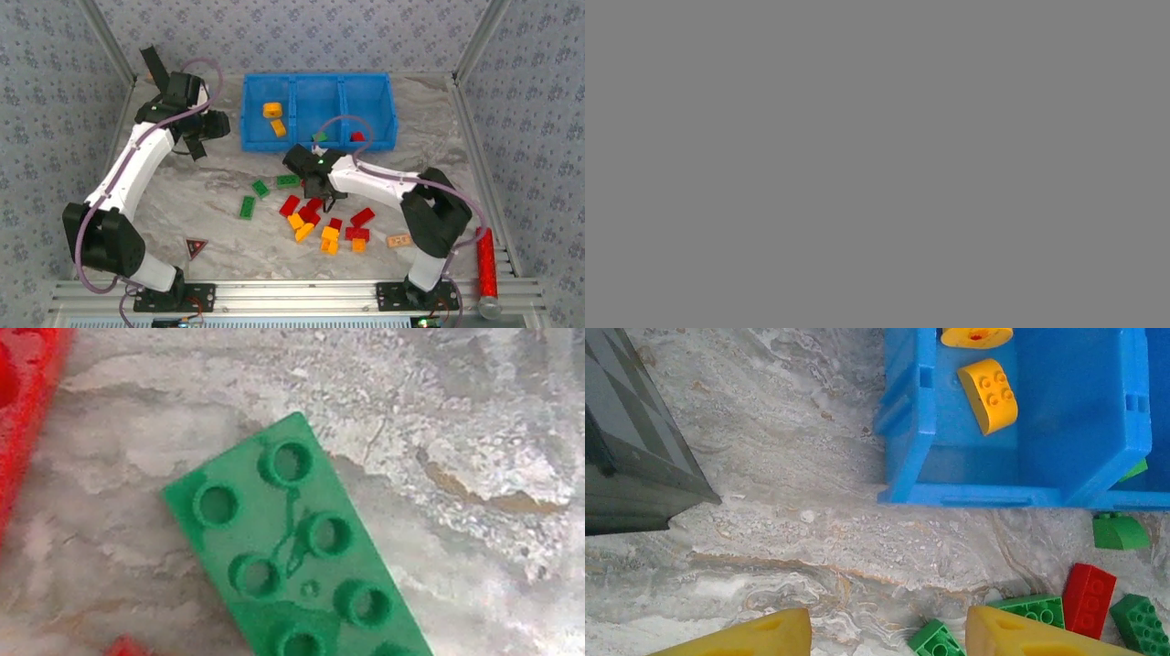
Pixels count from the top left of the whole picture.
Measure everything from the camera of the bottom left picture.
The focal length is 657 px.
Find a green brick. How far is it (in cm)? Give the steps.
Pixel: (302, 581)
Endpoints: (238, 625), (376, 546)
Size in pixels = √((376 − 238)² + (625 − 546)²) = 159 px
True size ≈ 3.2 cm
Distance from the camera = focal length × true size ÷ size in pixels = 657 × 3.2 ÷ 159 = 13.2 cm
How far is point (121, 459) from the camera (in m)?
0.141
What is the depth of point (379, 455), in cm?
14.9
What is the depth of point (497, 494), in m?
0.153
